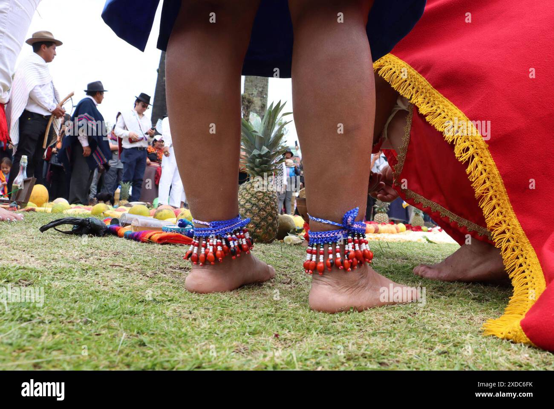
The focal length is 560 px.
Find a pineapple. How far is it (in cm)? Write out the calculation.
Pixel: (261, 173)
Edge pixels: (258, 240), (271, 103)
Size in the image = sqrt((271 - 258)^2 + (240 - 103)^2) = 138 px
Actual size ≈ 35.0 cm
Distance = focal length * actual size / size in the image = 560 * 35.0 / 138 = 142.0 cm
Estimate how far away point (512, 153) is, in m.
0.777
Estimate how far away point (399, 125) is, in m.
0.924
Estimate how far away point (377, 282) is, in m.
0.761
